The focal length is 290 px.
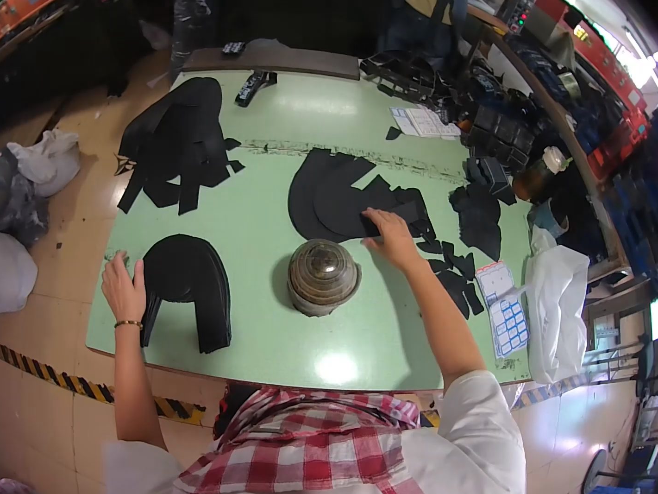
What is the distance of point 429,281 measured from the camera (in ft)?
1.499

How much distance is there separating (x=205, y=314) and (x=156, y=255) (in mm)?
172

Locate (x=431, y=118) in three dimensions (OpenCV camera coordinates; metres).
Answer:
(0.328, -0.395, 0.782)

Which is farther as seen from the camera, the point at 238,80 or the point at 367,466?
the point at 238,80

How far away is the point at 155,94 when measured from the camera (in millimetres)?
1662

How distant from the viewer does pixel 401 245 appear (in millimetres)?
506

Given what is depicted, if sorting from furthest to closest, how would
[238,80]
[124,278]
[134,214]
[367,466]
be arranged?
[238,80] → [134,214] → [124,278] → [367,466]

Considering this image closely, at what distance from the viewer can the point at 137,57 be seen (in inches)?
63.22

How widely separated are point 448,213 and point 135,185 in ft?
2.488

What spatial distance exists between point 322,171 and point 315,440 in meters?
0.544

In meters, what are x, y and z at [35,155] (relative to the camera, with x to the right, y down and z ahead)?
(-1.631, -0.611, 0.913)

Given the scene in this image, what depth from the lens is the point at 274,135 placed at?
0.680 meters

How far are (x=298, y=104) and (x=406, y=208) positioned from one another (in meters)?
0.416

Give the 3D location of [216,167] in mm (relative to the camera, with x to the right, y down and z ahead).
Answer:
(-256, -193, 615)

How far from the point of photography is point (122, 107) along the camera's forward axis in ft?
5.044

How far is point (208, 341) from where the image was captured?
1.473 ft

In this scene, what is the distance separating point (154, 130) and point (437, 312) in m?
0.716

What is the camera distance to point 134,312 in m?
0.382

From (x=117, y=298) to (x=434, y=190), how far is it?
733 millimetres

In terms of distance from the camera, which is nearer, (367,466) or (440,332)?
(367,466)

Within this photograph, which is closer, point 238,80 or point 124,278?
point 124,278

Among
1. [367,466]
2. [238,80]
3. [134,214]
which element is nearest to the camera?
[367,466]

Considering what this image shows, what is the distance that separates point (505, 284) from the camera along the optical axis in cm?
61.4
